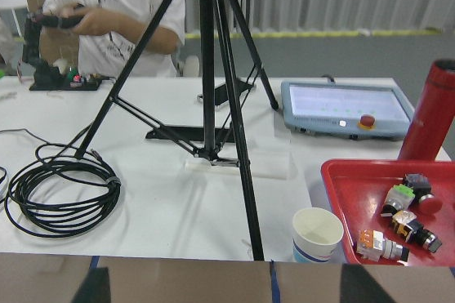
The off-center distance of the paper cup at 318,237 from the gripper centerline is 16.1 cm right.
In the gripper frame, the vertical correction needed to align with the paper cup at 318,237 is 12.4 cm down.
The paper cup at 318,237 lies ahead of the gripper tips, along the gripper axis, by 36.7 cm.
